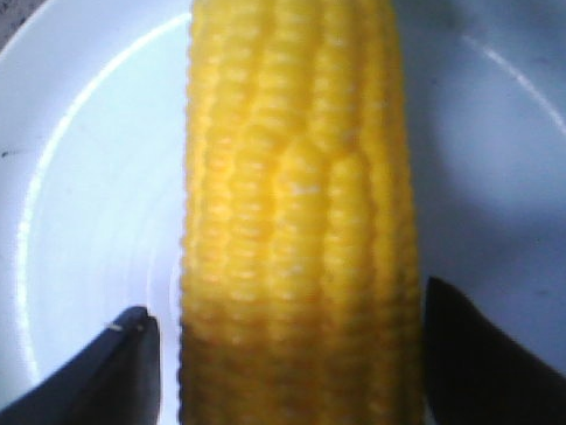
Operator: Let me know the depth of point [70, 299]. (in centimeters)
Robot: 16.6 centimeters.
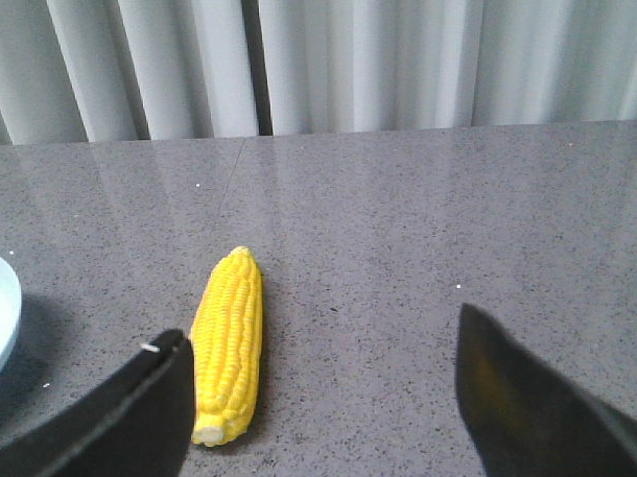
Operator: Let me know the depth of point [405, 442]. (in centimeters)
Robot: 31.6 centimeters.
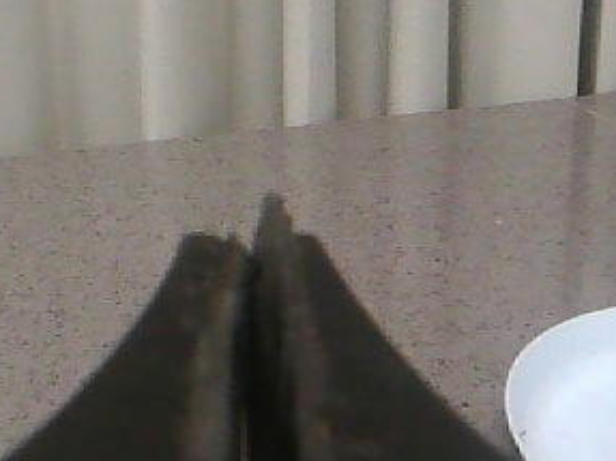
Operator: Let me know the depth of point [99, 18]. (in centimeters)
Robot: 73.9 centimeters.
